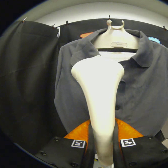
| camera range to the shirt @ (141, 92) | 180 millimetres |
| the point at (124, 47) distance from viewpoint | 185 millimetres |
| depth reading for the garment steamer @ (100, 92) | 107 millimetres |
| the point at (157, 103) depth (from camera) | 164 millimetres |
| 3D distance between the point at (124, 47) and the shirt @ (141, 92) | 158 millimetres |
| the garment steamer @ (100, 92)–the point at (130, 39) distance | 222 millimetres |
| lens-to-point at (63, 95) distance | 241 millimetres |
